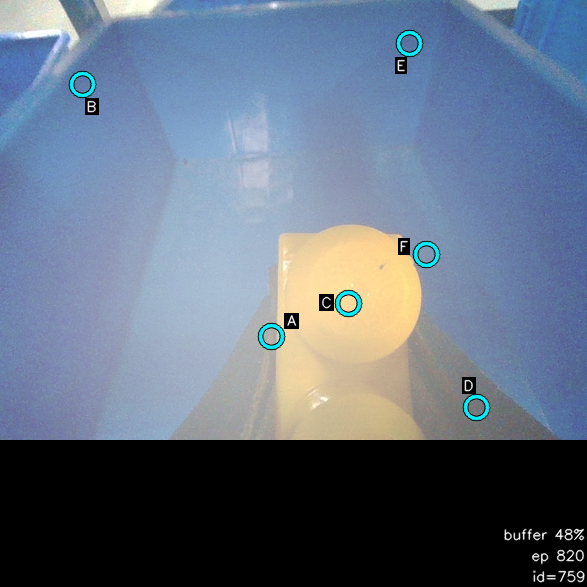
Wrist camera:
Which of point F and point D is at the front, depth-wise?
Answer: Point D.
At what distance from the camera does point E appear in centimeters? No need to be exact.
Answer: 39 centimeters.
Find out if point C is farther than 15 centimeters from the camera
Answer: No.
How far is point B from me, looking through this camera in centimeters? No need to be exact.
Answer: 30 centimeters.
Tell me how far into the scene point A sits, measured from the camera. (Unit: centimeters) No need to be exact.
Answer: 7 centimeters.
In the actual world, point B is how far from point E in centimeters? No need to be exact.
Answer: 32 centimeters.
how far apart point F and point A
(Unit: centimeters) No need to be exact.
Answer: 31 centimeters.
